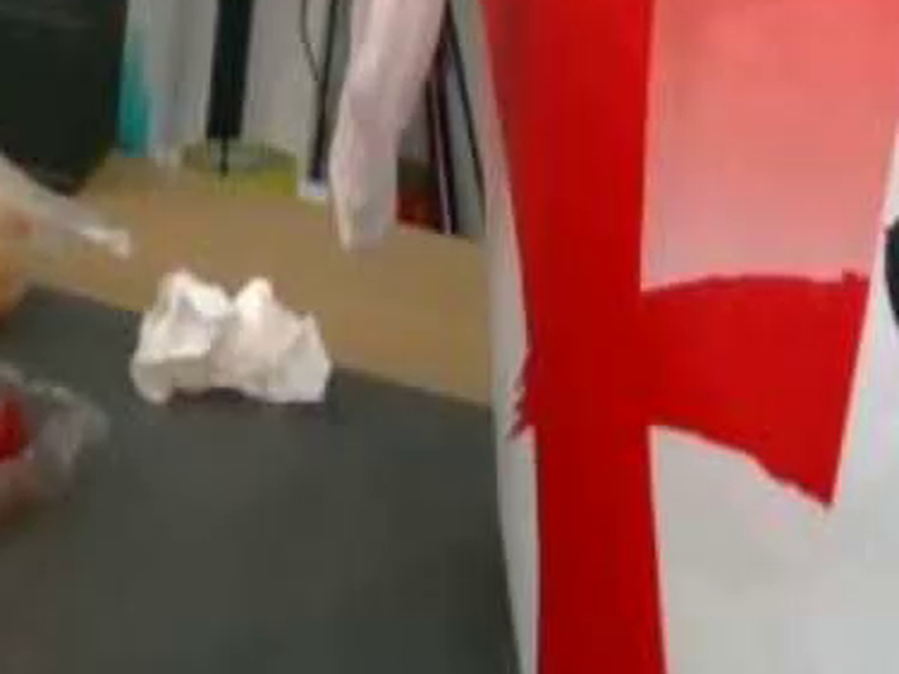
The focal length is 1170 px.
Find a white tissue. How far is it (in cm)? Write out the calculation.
Position in the image: (202, 340)
Endpoints: (139, 337), (319, 337)
Apparent size = 319 - 139 = 180 px
True size ≈ 8.7 cm
Distance from the camera = focal length * true size / apparent size = 1170 * 8.7 / 180 = 56.5 cm
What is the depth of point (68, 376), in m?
0.544
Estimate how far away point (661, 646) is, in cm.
24.2
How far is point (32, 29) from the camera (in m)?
0.752
